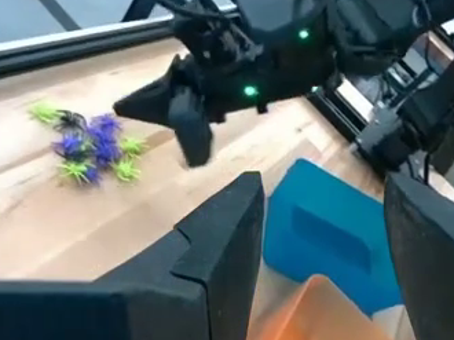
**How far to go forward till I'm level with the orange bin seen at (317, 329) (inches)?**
Around 10.0 inches.

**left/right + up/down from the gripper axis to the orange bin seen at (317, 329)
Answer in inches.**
0.7 inches to the right and 11.8 inches down.

